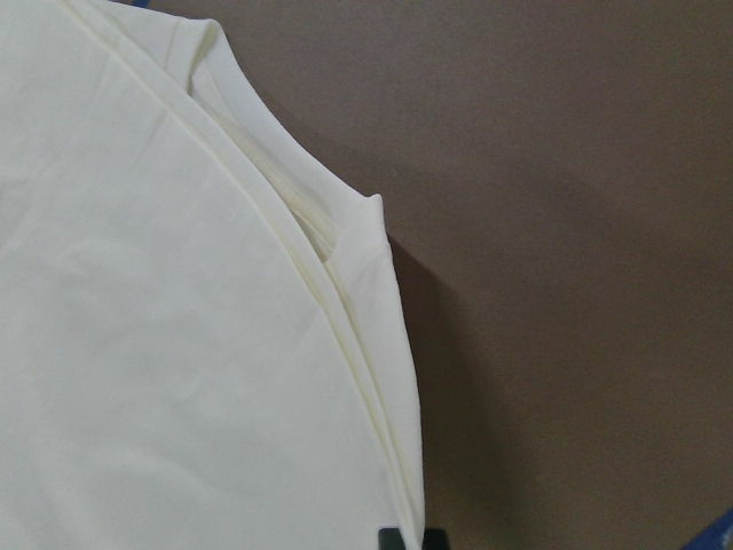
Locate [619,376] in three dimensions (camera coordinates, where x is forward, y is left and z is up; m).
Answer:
(0.223, -0.106, -0.043)

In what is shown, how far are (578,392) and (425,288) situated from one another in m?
0.081

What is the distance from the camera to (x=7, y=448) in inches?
12.76

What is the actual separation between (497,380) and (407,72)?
154mm

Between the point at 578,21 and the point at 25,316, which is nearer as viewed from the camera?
the point at 578,21

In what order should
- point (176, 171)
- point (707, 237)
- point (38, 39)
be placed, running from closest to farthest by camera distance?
point (707, 237) < point (176, 171) < point (38, 39)

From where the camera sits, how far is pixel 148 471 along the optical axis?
0.281m

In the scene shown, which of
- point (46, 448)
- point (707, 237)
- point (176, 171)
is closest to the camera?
point (707, 237)

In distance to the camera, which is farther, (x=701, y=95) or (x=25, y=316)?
(x=25, y=316)

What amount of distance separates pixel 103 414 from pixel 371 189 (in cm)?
19.7

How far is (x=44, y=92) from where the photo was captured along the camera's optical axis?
1.095ft

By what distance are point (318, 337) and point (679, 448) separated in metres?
0.154

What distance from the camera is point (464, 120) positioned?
0.249 meters

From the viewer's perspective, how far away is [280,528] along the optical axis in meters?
0.238

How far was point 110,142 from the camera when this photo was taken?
1.023 feet

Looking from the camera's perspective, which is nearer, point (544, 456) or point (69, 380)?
point (544, 456)

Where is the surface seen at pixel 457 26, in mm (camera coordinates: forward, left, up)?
(252, -43, 117)

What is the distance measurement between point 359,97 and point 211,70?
0.089 m

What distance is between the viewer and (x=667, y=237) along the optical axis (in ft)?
0.719

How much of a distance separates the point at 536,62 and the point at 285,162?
0.130 m

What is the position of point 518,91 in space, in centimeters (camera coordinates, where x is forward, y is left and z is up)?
(24.2, -6.9, 8.3)

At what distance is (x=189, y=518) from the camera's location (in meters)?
0.266

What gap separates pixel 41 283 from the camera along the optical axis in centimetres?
33.2
